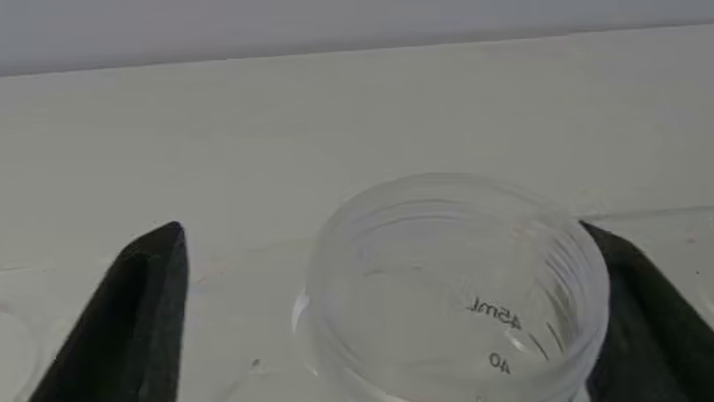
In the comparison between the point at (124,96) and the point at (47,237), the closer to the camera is the point at (47,237).
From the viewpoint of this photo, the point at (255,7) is 33.7 centimeters away.
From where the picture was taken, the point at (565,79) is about 34.7 centimeters away.
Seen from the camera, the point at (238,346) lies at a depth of 24.2 centimeters.
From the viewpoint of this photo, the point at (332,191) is 29.4 centimeters away.
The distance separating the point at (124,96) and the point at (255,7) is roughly 6.1 centimeters.
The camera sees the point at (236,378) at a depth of 23.3 centimeters.
